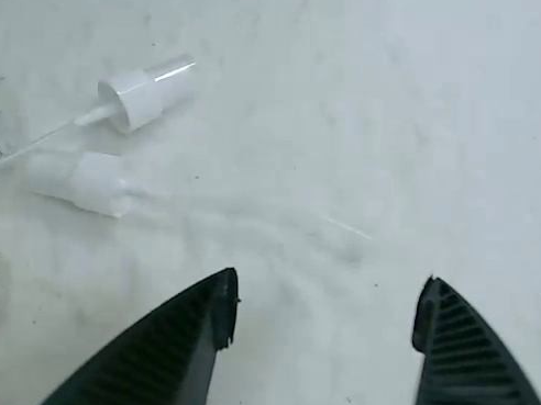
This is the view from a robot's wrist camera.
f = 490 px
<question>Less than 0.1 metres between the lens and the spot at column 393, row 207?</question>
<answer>no</answer>
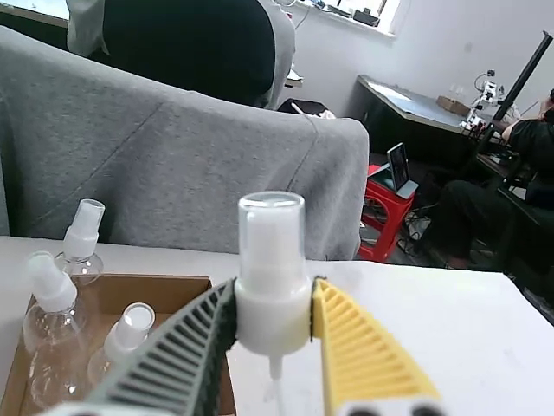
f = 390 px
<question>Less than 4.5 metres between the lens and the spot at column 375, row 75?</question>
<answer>yes</answer>
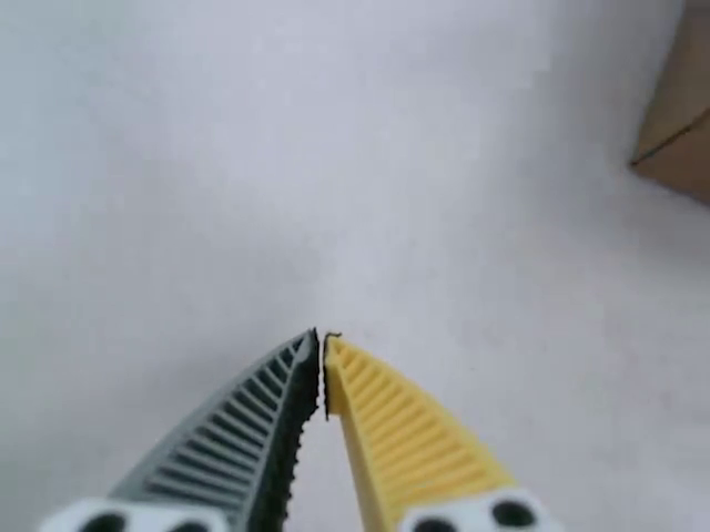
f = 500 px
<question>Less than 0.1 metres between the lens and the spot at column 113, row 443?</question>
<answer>no</answer>
